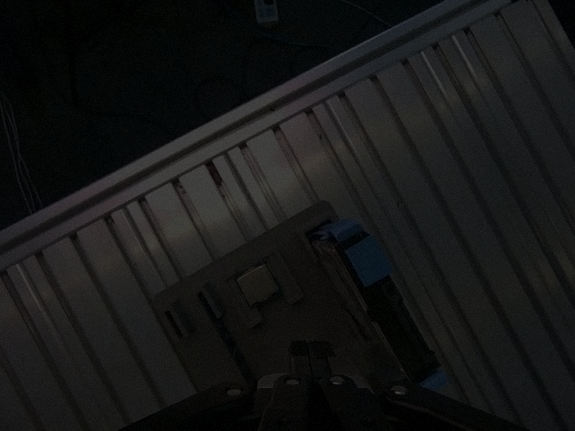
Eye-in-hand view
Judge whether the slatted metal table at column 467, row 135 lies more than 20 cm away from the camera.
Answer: Yes
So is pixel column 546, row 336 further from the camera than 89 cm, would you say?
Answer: No
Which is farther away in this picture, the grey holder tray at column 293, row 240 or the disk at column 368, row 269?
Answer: I'd go with the grey holder tray.
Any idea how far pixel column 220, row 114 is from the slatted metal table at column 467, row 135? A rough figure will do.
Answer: roughly 97 cm
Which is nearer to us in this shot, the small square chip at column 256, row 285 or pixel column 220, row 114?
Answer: The small square chip at column 256, row 285 is nearer.
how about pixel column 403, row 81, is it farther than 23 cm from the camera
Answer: Yes
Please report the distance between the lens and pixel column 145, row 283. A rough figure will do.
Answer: It's 37 cm away.
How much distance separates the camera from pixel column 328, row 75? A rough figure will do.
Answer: It's 38 cm away.
